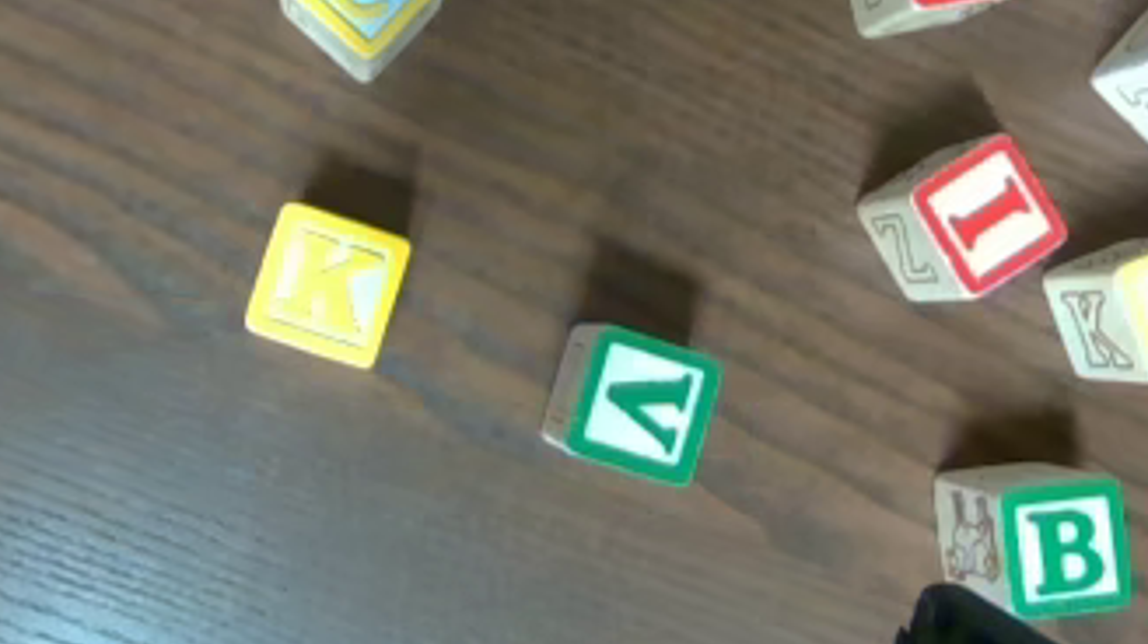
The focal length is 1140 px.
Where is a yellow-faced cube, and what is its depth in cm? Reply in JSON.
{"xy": [334, 264], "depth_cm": 25.2}
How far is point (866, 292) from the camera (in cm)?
29.3
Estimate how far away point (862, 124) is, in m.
0.295
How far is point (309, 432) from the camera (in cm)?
27.9
